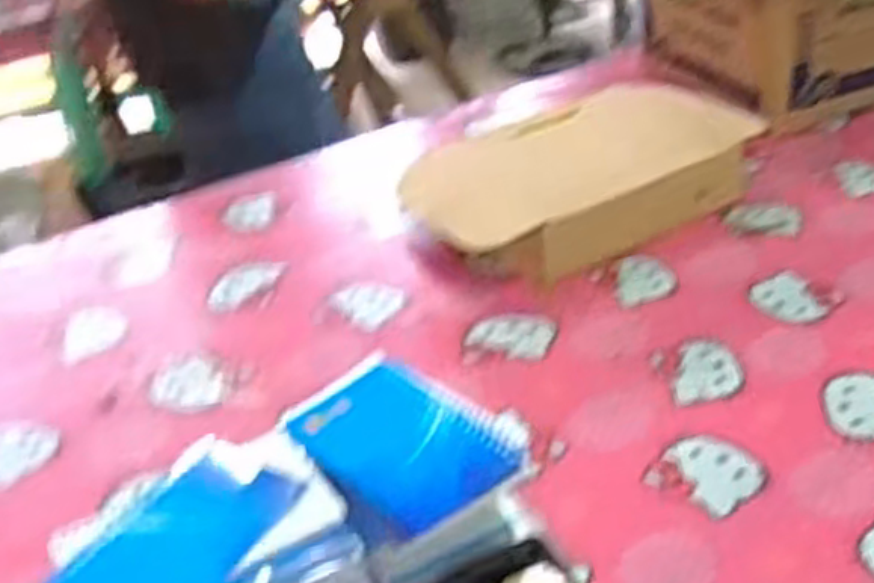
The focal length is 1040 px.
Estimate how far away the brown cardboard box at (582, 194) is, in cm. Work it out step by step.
Edges: (426, 233), (765, 124)
Actual size ≈ 38.3 cm
Apparent size = √((765 − 426)² + (233 − 124)²) = 356 px
Depth = focal length × actual size / apparent size = 1040 × 38.3 / 356 = 111.9 cm
